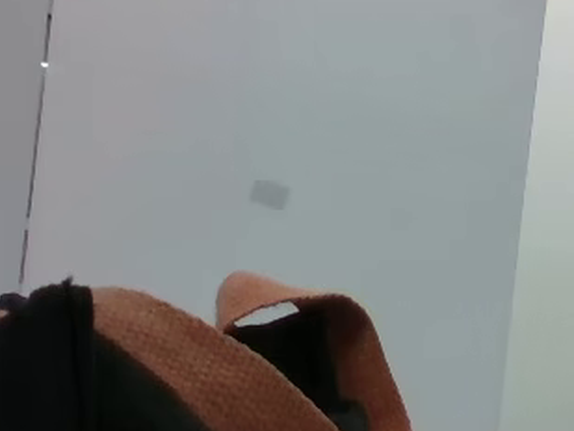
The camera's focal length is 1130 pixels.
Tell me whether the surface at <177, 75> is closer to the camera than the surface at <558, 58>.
yep
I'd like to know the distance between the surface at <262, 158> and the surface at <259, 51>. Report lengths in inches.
around 3.3in
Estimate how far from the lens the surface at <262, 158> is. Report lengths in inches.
around 34.5in
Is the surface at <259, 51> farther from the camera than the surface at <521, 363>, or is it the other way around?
the surface at <521, 363>
